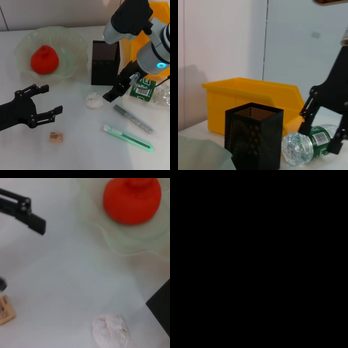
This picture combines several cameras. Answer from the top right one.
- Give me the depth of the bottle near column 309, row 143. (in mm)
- 376 mm.
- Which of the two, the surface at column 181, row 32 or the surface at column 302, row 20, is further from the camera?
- The surface at column 302, row 20.
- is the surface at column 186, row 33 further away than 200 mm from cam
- Yep.
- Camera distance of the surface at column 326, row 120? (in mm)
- 647 mm.
